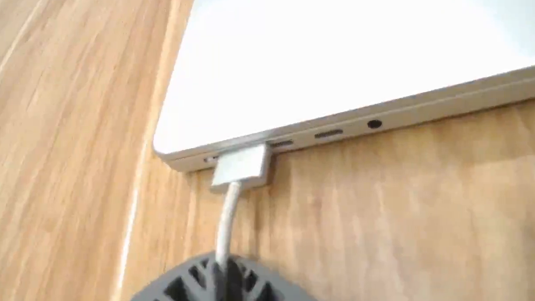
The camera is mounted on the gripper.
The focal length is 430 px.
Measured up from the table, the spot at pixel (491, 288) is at 0 cm.
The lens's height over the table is 10 cm.
